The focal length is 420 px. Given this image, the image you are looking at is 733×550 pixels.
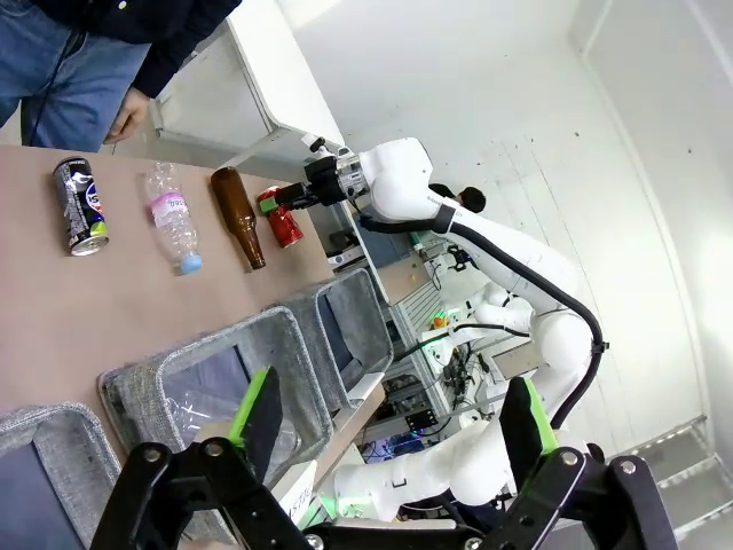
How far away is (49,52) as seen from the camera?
1.301ft

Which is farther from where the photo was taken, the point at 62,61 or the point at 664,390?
the point at 664,390

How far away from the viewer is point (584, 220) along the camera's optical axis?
2186 mm

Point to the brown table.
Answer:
(69, 311)

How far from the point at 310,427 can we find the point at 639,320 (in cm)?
219.0

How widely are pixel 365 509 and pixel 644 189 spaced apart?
7.587 feet

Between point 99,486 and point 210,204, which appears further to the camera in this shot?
point 210,204

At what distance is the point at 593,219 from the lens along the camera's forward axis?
2.16 metres

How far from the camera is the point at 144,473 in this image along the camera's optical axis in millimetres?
87

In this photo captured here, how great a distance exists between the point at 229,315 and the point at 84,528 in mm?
418

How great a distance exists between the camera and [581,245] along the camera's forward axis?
2195 millimetres

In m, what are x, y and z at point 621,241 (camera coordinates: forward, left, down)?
(2.075, -1.537, -0.249)

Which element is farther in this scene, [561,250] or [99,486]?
[561,250]

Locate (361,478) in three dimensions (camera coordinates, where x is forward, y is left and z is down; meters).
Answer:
(0.853, -0.010, 0.430)

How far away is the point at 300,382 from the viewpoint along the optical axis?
569 mm

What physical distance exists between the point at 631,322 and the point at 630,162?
95.6 centimetres

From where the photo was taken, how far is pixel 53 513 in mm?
244

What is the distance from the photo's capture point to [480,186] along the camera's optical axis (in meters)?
2.50
